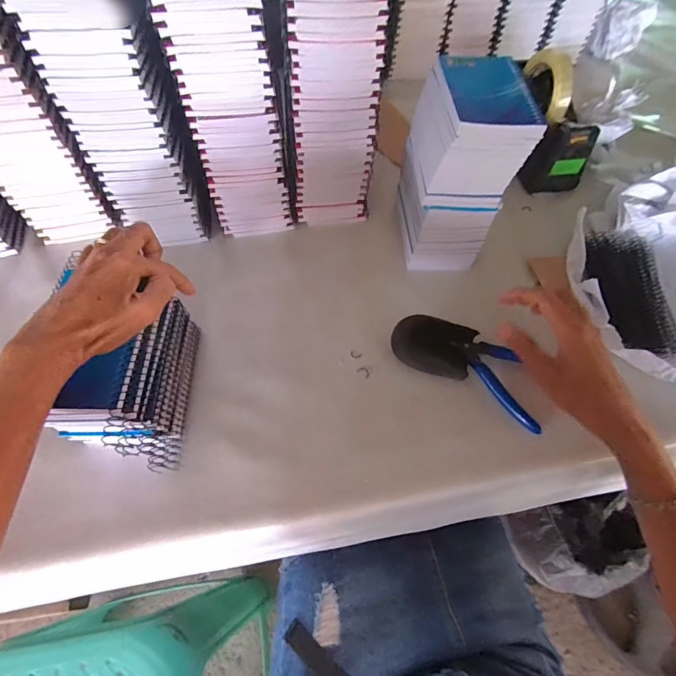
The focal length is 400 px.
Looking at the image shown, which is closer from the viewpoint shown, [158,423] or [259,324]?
[158,423]

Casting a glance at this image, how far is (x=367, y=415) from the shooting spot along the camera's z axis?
15.89 inches

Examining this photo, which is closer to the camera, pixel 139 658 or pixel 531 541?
pixel 139 658

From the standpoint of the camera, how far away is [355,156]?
466mm

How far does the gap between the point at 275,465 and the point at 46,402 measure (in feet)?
0.623

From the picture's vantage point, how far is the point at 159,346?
354 mm

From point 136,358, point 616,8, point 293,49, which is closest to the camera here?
point 136,358

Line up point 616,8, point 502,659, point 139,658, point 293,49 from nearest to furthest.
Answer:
point 293,49 < point 502,659 < point 139,658 < point 616,8

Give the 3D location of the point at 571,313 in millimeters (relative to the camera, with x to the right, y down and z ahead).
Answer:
(202, -21, 345)

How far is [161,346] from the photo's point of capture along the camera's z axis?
14.10 inches

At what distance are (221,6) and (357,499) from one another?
446 millimetres

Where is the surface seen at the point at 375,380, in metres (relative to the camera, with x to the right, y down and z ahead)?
(0.039, 0.045, 0.422)

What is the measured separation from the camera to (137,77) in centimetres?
35.8

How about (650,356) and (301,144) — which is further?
(301,144)

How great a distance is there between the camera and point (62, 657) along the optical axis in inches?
19.68

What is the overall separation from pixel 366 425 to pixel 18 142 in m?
0.449

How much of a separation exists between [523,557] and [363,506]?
2.055ft

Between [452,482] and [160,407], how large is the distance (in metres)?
0.278

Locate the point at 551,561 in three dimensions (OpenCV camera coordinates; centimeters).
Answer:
(40.2, 42.2, 75.4)

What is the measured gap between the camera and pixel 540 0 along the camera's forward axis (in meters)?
0.655

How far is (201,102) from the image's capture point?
0.396 m

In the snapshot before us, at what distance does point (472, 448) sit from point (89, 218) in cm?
51.5

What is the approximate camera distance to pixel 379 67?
0.386m
